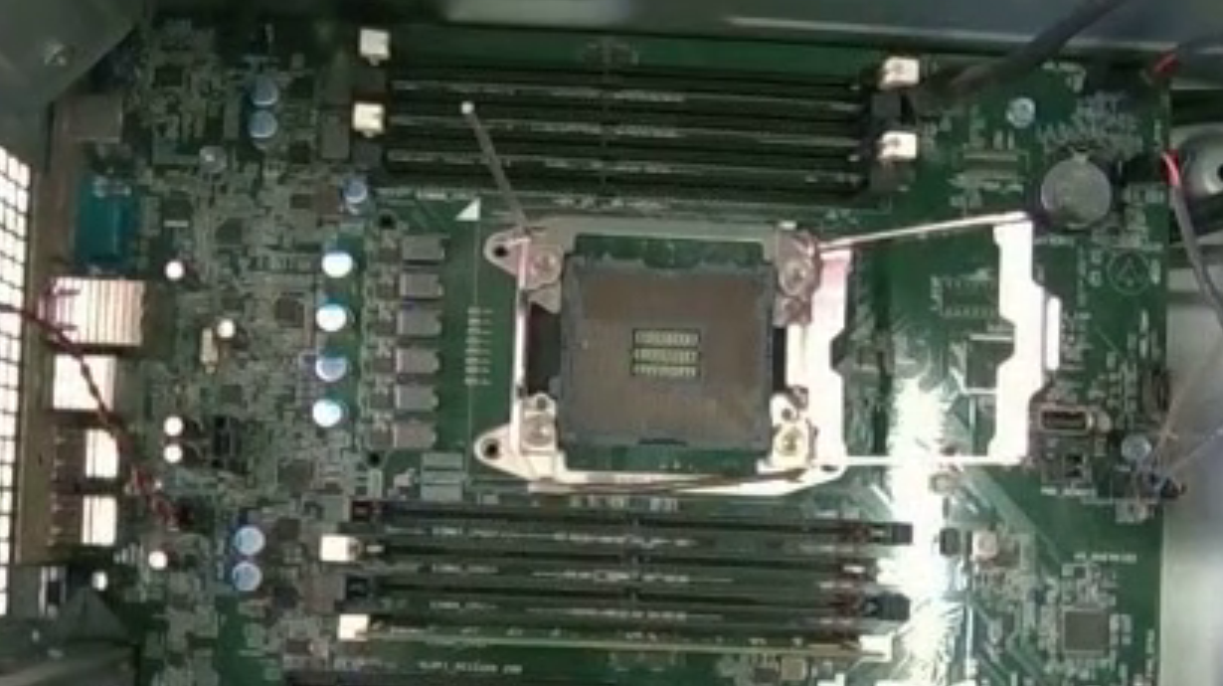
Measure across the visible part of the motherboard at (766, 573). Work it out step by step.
True size ≈ 29.9 cm
Edges: (81, 558), (1154, 582)
Apparent size = sqrt((1154 - 81)^2 + (582 - 558)^2) = 1073 px
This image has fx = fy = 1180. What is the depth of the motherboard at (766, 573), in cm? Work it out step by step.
Distance from the camera = focal length * true size / apparent size = 1180 * 29.9 / 1073 = 32.9 cm
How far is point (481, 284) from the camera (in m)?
0.329
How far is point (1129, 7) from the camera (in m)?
0.303
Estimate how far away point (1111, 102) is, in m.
0.336
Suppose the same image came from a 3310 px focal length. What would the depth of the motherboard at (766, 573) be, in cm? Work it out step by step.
Distance from the camera = focal length * true size / apparent size = 3310 * 29.9 / 1073 = 92.2 cm
